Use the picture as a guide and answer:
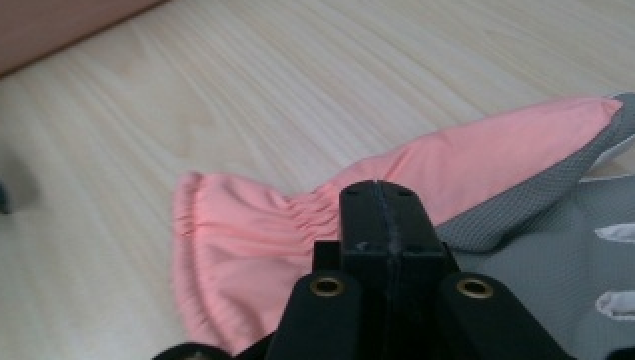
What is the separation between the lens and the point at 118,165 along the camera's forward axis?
224 millimetres

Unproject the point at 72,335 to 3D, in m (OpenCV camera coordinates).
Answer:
(-0.100, 0.064, 0.179)

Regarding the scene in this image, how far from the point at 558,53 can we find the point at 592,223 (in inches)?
4.90

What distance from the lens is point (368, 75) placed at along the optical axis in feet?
0.791

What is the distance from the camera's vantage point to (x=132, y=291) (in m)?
0.186

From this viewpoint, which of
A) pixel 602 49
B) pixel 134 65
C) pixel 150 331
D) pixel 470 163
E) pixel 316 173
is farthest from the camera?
pixel 134 65

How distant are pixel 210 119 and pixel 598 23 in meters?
0.227

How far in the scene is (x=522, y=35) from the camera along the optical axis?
246mm

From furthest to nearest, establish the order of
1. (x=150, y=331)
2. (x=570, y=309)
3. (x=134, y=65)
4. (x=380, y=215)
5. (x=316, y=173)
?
(x=134, y=65) > (x=316, y=173) > (x=150, y=331) > (x=570, y=309) > (x=380, y=215)

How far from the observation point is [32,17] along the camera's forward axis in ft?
0.813

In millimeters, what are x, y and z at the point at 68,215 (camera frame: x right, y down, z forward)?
(-119, 17, 210)

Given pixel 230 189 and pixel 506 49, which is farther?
pixel 506 49

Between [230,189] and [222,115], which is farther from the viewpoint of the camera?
[222,115]

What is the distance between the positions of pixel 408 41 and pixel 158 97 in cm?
14.7

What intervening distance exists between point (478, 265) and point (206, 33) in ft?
0.709

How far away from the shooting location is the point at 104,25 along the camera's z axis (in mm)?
279

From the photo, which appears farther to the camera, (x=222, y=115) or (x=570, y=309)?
(x=222, y=115)

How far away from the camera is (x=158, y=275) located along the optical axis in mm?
189

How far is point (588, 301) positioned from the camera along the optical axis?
0.458 feet

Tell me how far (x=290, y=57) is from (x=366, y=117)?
64 millimetres

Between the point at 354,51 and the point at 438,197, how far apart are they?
0.133m

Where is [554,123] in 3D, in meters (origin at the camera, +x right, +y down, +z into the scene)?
(0.083, -0.020, 0.149)

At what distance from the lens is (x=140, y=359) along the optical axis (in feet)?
0.560
